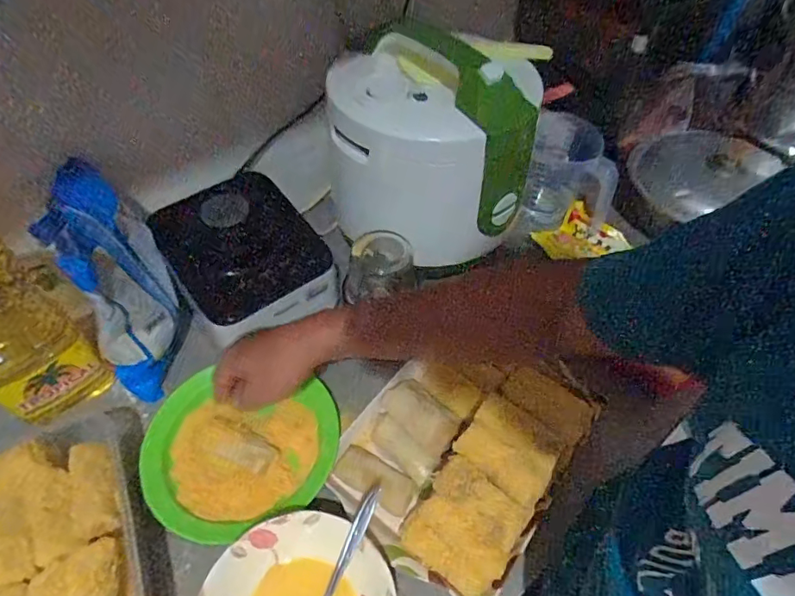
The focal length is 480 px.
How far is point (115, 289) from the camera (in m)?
0.48
